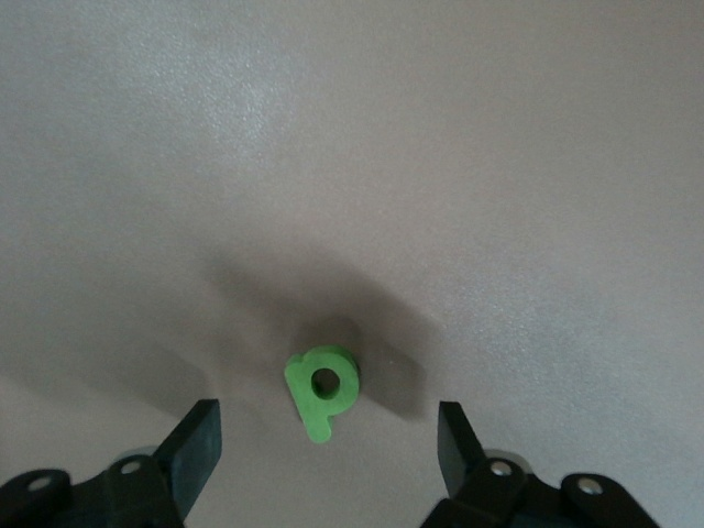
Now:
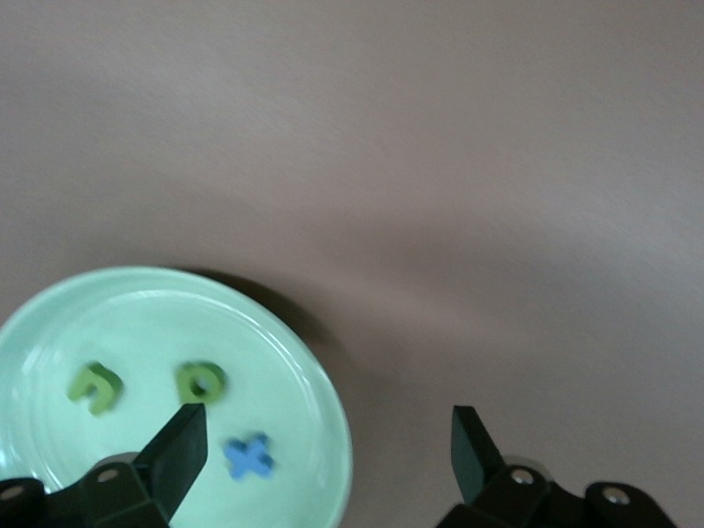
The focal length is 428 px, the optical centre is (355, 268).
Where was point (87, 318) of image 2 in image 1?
out of view
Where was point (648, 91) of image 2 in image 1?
[418, 283]
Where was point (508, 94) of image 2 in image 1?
[242, 221]
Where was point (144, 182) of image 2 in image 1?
out of view
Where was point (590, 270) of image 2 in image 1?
[291, 474]
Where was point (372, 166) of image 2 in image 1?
[32, 247]
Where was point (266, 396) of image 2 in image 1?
out of view
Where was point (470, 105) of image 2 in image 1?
[187, 216]
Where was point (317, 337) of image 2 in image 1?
out of view
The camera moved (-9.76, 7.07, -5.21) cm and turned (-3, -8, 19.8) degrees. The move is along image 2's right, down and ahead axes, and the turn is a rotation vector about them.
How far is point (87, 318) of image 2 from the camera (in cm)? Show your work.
Match in image 1: out of view, so can't triangulate
Depth by eye ≈ 22.8 cm
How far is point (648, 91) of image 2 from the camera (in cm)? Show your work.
Match in image 1: (418, 283)
Lens distortion: small
With the camera's turn undone = (418, 283) rotated by (3, 8, -19.8) degrees = (477, 228)
Parallax in x = 477 − 648 = -171 px
Pixels from centre = 477 − 355 = 122 px
Depth = (focal length × move right − pixels from centre × move ahead) ÷ parallax = (428 × (-9.76) − 122 × (-5.21)) ÷ (-171) = (-4177.28 − (-635.62)) ÷ (-171) = -3541.66 ÷ (-171) = 20.7 cm
